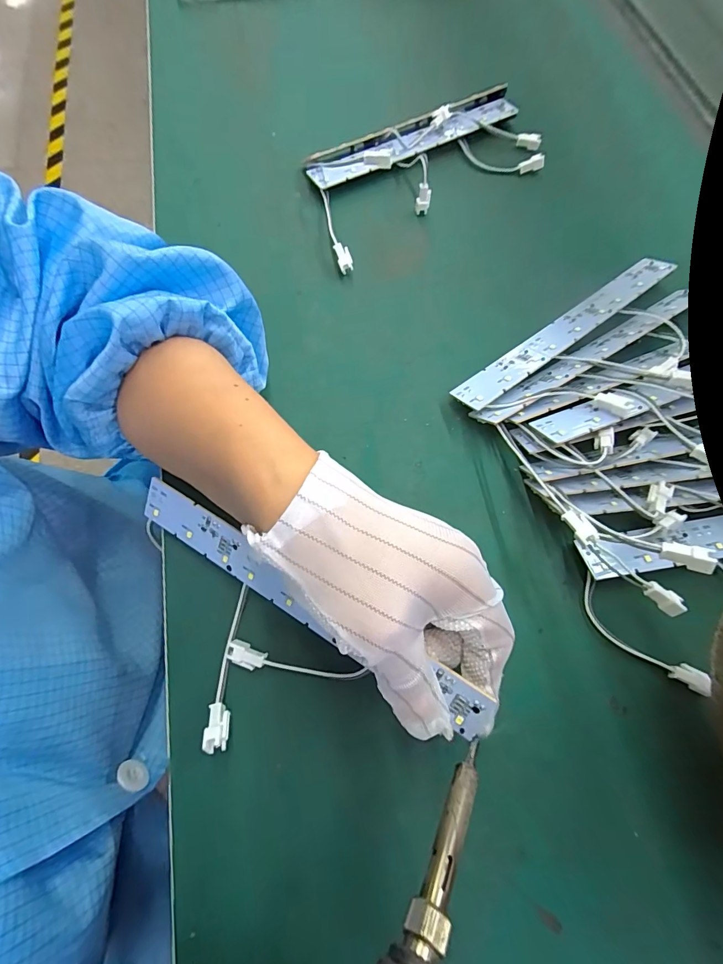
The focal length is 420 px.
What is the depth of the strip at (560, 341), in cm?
27.8
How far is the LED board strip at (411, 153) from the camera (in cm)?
33.2
